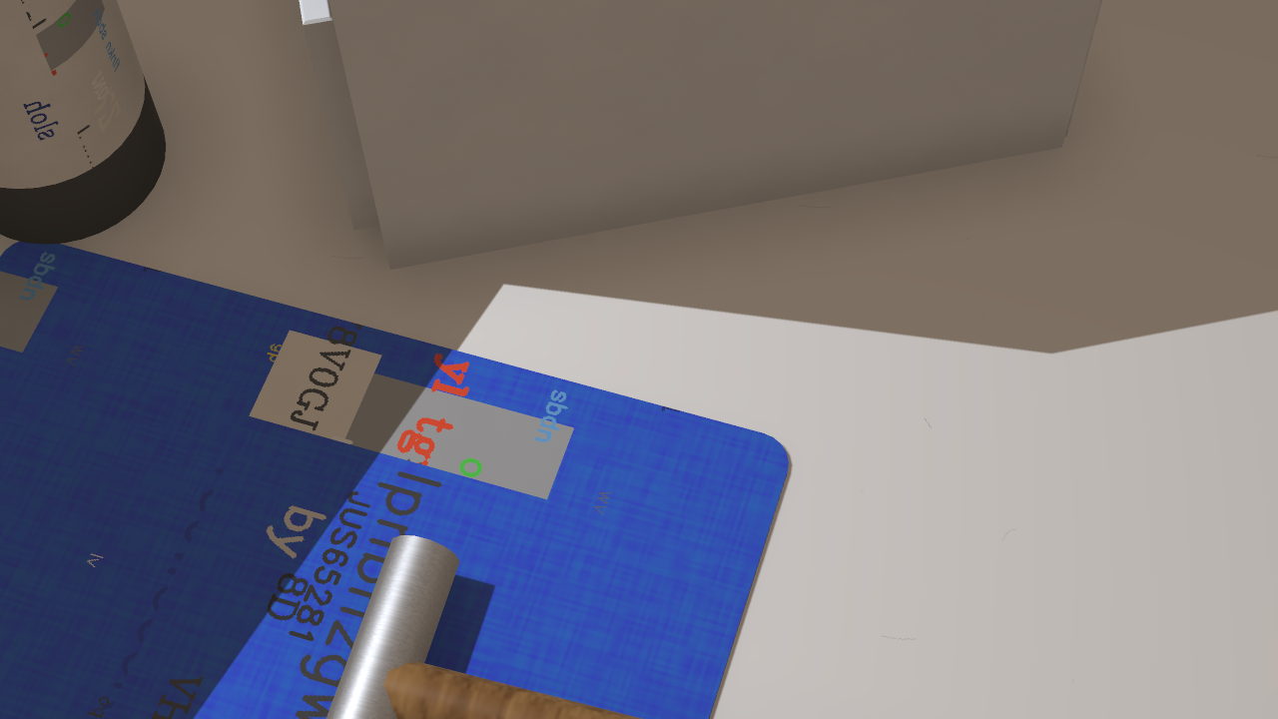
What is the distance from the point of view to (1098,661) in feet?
2.489

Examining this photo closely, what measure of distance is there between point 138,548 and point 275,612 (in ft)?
0.200

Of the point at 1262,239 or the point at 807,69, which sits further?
the point at 1262,239

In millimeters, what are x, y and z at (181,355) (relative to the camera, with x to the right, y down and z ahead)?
(-184, -2, 831)

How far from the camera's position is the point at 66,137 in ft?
2.649

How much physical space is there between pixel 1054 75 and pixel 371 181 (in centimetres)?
27.5

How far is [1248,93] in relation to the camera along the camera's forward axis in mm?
889

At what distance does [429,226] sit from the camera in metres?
0.831

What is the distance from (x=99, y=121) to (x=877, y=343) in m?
0.320

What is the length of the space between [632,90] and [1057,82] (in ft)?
0.589

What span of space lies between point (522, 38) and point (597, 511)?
18.2 cm

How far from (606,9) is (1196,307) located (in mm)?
275

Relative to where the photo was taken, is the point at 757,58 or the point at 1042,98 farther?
the point at 1042,98

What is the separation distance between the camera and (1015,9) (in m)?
0.789

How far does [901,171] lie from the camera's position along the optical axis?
2.844 feet

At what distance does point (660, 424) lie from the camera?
0.811 m

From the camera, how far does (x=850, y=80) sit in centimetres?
80.5

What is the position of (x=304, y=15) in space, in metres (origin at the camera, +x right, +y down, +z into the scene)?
(-0.119, -0.122, 0.737)

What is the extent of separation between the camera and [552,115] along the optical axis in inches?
30.94

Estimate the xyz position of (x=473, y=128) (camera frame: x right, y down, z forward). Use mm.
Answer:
(-62, -87, 783)
